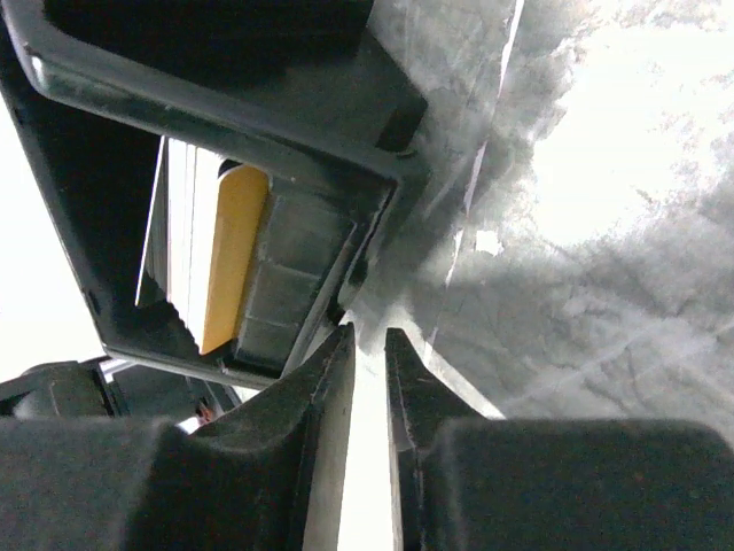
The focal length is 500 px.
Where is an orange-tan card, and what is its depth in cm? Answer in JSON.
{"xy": [233, 255], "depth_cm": 12.5}
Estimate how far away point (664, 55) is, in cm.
7.8
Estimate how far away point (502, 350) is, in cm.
12.9
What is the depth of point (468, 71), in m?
0.110
